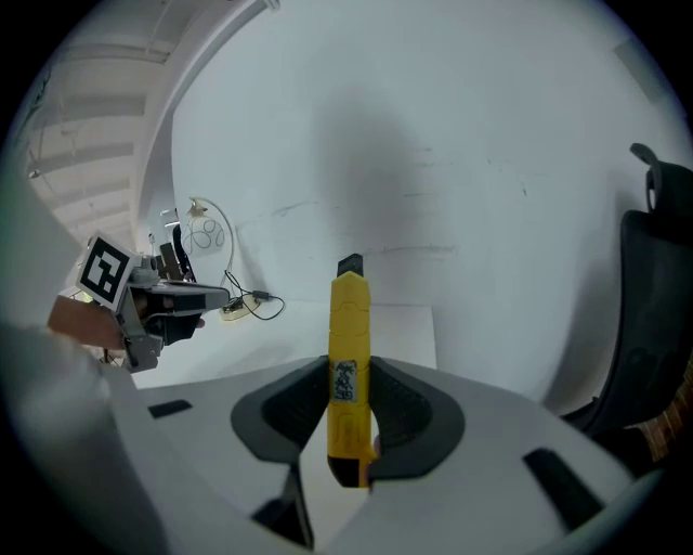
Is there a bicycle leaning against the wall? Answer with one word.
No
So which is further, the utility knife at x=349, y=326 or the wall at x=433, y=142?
the wall
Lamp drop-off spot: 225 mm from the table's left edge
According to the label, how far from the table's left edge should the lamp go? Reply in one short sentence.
The lamp should go 225 mm from the table's left edge.
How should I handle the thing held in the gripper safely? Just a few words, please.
Keep the blade retracted.
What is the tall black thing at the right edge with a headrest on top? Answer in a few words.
An office chair.
